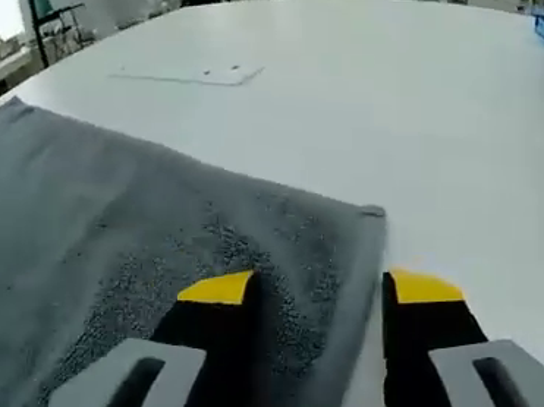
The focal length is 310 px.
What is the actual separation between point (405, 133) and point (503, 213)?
0.308ft

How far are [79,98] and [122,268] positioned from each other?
34.7cm

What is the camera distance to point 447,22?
0.418 metres

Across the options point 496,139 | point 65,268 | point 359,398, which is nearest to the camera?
point 359,398

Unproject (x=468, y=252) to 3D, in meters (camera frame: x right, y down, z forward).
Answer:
(0.093, 0.029, 0.128)

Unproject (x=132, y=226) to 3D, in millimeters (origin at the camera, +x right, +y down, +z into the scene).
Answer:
(-85, 17, 178)

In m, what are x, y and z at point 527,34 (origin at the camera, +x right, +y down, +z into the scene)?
(0.455, -0.279, 0.350)

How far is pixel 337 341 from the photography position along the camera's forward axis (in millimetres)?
112

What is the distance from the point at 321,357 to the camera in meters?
0.107

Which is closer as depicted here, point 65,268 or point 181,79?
point 65,268

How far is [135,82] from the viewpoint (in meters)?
0.376

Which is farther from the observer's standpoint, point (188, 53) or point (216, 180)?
point (188, 53)

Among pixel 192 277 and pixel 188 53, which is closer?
pixel 192 277

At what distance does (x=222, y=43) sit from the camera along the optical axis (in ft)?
1.493

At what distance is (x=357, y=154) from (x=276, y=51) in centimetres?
24.9

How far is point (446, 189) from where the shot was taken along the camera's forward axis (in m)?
0.159

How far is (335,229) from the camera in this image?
5.84 inches

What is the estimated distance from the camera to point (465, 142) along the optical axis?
0.184 metres

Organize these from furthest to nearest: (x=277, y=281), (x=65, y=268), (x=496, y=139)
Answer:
(x=496, y=139), (x=65, y=268), (x=277, y=281)

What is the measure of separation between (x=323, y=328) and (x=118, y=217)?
5.62 inches

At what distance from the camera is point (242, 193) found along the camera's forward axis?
179mm

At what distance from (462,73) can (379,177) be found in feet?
0.652
